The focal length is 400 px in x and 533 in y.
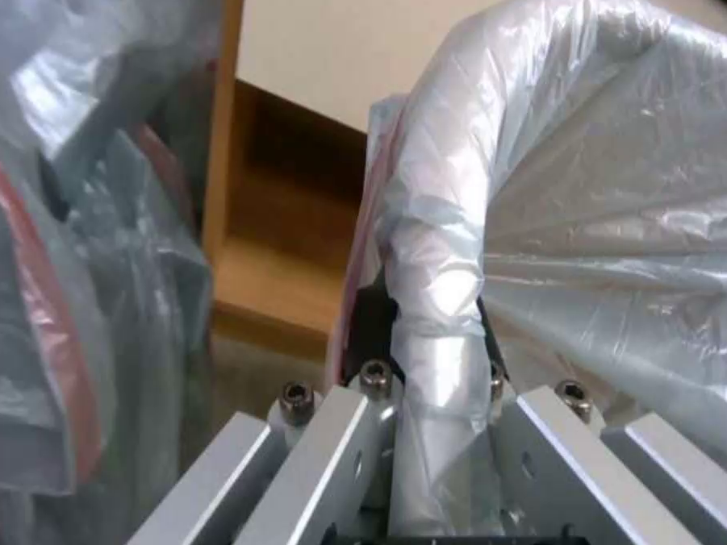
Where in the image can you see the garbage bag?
(436, 368)

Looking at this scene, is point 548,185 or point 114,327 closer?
point 548,185

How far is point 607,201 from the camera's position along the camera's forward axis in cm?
16.1

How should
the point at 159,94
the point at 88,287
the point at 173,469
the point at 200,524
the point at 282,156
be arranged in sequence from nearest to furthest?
the point at 200,524, the point at 88,287, the point at 173,469, the point at 159,94, the point at 282,156

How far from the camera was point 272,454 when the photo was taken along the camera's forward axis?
0.086m

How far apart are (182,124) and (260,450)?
0.466 m

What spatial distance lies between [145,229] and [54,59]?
0.116 meters

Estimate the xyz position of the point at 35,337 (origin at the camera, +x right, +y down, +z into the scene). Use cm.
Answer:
(-17.2, 2.6, 20.9)

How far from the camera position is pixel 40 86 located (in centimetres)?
30.5

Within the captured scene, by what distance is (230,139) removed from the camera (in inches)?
12.44

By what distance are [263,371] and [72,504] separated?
201 millimetres

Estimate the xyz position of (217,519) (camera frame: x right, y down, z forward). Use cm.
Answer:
(-2.6, 3.3, 7.0)

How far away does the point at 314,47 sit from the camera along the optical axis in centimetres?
25.1

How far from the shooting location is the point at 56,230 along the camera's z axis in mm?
226

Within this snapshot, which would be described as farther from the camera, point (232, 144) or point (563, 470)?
point (232, 144)

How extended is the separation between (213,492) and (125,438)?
28.5 centimetres

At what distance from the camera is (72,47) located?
322mm

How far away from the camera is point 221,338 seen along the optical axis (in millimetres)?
457
